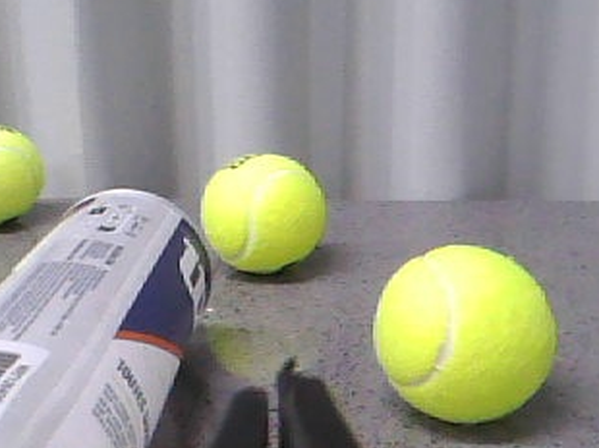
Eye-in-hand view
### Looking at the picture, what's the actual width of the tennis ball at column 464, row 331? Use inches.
2.6 in

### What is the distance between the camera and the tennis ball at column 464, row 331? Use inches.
13.1 in

